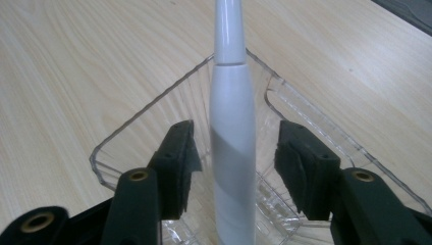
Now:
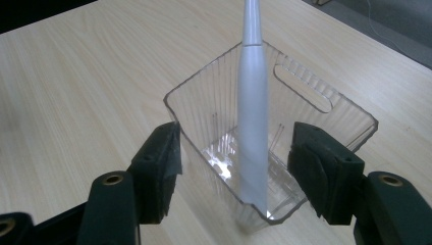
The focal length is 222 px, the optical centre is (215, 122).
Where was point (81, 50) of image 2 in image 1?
[27, 39]
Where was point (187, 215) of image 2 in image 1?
out of view
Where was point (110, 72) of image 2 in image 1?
[64, 70]
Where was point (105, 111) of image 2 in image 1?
[57, 125]
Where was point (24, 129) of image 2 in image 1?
out of view
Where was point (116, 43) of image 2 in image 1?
[73, 28]
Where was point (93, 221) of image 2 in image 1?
on the gripper
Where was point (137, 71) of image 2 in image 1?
[97, 68]
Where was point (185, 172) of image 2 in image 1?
hidden
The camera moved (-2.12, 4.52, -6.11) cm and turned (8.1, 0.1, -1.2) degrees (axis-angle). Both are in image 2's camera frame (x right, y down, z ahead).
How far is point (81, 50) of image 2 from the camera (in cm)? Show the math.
Same point in image 1: (27, 39)
Lens distortion: small
Without the rotation = (27, 39) rotated by (-8.1, -0.1, 1.2) degrees = (36, 69)
Shift in x = 36 − 81 = -45 px
Pixels from centre = 36 − 215 = -179 px
Depth = (focal length × move right − pixels from centre × move ahead) / shift = (222 × (-2.12) − (-179) × (-6.11)) / (-45) = (-470.64 − 1093.69) / (-45) = -1564.33 / (-45) = 34.8 cm
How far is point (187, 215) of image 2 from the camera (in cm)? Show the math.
Same point in image 1: out of view, so can't triangulate
Depth by eye ≈ 21.5 cm
